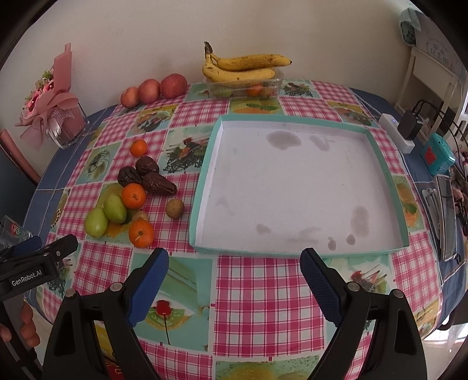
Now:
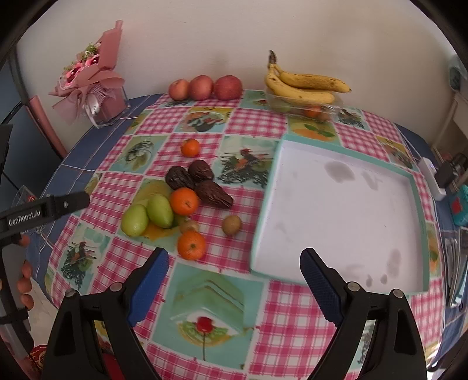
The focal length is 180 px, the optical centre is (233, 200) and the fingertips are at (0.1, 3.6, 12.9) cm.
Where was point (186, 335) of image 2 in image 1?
[149, 320]
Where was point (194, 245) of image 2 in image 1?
[142, 232]
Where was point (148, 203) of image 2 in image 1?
[104, 203]
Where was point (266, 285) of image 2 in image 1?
[214, 261]
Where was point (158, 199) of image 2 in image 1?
[110, 197]
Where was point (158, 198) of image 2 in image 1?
[110, 197]
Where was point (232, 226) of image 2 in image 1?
[174, 209]
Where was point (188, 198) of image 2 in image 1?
[135, 191]
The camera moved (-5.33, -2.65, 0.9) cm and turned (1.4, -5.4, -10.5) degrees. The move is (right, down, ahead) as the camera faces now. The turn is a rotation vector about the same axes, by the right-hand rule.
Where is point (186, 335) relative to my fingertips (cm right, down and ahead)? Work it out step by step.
Same point in image 1: (149, 320)
Lens distortion: too large to triangulate
Depth by eye ≈ 15.7 cm
Right of the camera ≈ -5.3 cm
Down from the camera ≈ 15.3 cm
Offset = (right, down, depth) - fingertips = (-5.3, 15.3, 15.7) - (0.1, 3.6, 12.9) = (-5.4, 11.7, 2.8) cm
Between the fingers? no
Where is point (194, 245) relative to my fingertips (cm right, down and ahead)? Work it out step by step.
Same point in image 1: (142, 232)
Lens distortion: too large to triangulate
Depth by eye ≈ 19.4 cm
Right of the camera ≈ -4.3 cm
Down from the camera ≈ 5.0 cm
Offset = (right, down, depth) - fingertips = (-4.3, 5.0, 19.4) - (0.1, 3.6, 12.9) = (-4.4, 1.4, 6.5) cm
Between the fingers? no
